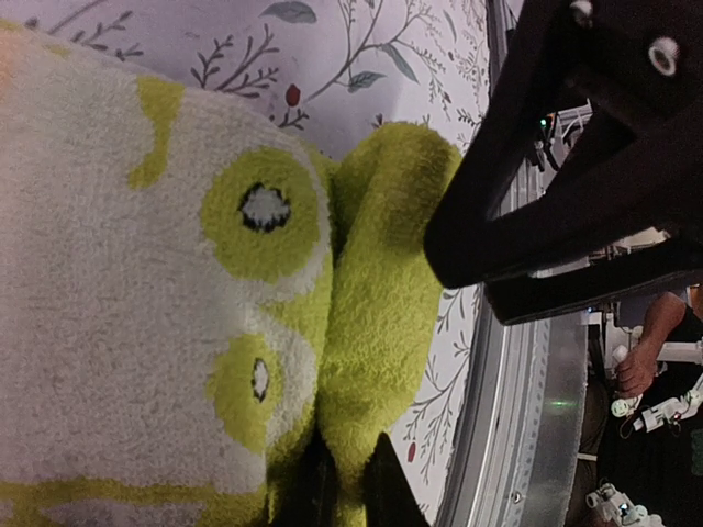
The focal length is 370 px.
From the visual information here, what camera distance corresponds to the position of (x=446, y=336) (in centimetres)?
16.2

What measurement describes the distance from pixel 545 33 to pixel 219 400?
0.319 feet

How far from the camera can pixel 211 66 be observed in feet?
0.28

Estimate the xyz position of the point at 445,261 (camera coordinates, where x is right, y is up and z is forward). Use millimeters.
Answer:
(20, -1, 74)

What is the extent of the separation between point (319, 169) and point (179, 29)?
0.06 metres

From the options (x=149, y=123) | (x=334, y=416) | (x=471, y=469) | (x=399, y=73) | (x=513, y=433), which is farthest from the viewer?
(x=513, y=433)

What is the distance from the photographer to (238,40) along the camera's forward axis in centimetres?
9.2

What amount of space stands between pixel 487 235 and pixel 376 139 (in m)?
0.04

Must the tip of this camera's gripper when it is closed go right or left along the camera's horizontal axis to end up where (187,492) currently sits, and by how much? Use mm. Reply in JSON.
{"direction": "left", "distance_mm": 29}

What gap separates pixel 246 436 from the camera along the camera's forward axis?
0.06 metres

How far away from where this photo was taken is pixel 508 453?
8.68 inches

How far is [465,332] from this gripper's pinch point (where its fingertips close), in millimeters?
102

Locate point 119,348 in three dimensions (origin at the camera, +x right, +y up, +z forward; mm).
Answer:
(-37, -14, 51)

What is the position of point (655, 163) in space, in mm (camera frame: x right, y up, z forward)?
(47, 14, 42)

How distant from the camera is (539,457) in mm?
285

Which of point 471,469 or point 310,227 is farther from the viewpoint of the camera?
point 471,469

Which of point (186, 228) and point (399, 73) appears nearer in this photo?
point (186, 228)

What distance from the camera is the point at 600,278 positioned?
0.284 feet

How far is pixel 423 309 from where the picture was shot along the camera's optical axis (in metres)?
0.09

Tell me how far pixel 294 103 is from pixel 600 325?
747 millimetres

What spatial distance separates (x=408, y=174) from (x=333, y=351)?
4.3cm

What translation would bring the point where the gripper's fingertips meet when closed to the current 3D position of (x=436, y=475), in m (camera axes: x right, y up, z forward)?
(0.040, -0.047, 0.053)

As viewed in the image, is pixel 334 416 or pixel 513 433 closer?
pixel 334 416

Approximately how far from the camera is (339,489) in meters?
0.07

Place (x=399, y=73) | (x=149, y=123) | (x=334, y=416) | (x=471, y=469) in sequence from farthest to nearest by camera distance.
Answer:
(x=471, y=469) → (x=399, y=73) → (x=334, y=416) → (x=149, y=123)

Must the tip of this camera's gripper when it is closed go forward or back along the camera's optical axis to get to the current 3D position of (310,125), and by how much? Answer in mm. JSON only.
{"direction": "forward", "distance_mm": 17}

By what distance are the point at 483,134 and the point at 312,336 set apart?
5.6 centimetres
